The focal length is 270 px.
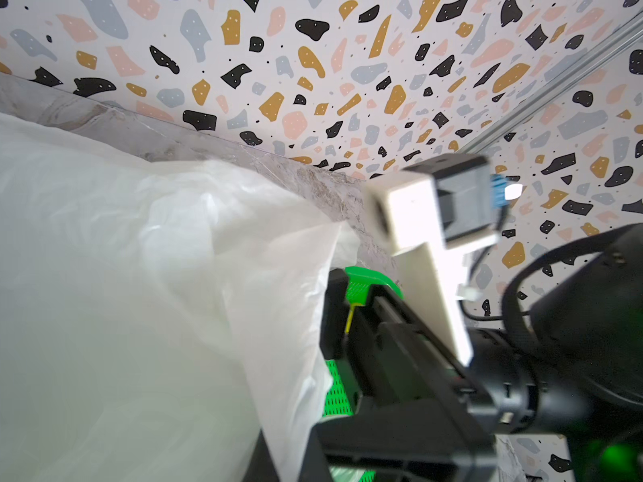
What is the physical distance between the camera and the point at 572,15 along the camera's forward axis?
541 millimetres

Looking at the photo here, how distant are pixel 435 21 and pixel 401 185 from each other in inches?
18.94

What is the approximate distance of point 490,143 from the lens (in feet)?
2.541

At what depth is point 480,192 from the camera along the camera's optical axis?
11.9 cm

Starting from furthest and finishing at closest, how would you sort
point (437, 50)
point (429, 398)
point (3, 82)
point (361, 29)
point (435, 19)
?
point (437, 50) > point (435, 19) > point (361, 29) > point (3, 82) > point (429, 398)

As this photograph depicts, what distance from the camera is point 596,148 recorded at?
64.9cm

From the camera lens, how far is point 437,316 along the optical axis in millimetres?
138

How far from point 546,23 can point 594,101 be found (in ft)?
0.746

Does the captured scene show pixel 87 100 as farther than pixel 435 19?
No

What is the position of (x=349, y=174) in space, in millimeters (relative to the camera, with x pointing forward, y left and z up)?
(738, -69, 162)

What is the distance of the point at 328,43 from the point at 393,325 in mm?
436

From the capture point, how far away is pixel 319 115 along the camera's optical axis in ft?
1.781

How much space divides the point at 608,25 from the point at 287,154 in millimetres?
637

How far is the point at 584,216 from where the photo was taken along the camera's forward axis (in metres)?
0.656

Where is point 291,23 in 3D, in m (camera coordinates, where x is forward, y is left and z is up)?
(0.389, 0.044, 0.285)

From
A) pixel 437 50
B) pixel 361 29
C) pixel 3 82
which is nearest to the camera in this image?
pixel 3 82

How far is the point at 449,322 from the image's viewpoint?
5.20 inches

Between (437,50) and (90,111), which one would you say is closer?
(90,111)

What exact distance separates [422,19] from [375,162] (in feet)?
1.015

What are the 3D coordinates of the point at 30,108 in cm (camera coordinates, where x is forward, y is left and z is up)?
(29.4, 35.1, 15.1)

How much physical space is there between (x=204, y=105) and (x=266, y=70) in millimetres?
114

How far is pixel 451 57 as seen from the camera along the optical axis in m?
0.531
